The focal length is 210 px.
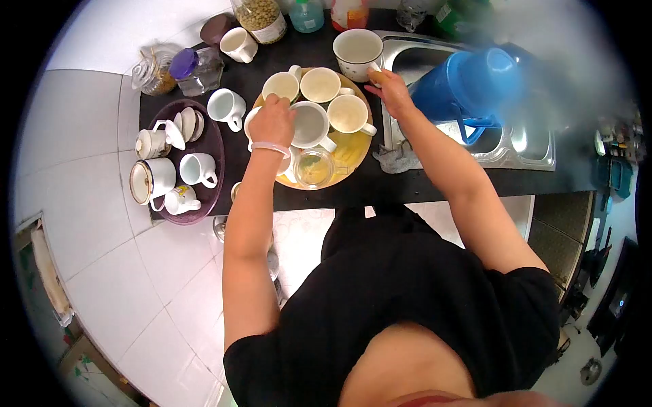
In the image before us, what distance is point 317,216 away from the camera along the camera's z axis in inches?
51.23

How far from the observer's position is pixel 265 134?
0.319 meters

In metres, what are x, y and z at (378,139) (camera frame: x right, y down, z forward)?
(0.110, -0.163, 0.475)

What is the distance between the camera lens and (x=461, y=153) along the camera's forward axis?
0.277 metres

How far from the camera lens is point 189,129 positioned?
442 millimetres

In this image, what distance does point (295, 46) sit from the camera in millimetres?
529

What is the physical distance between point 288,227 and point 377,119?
3.295ft

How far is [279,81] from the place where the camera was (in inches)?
14.32

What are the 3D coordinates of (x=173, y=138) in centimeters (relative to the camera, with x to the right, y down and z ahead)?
(-42.8, -18.4, 41.4)

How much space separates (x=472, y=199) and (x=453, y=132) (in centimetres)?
45.6

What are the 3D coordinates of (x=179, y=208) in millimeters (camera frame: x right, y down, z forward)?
(-416, 3, 453)

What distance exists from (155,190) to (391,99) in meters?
0.633

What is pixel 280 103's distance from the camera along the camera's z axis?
0.321 meters

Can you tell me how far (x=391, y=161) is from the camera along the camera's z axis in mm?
454

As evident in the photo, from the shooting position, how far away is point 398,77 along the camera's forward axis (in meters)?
0.333
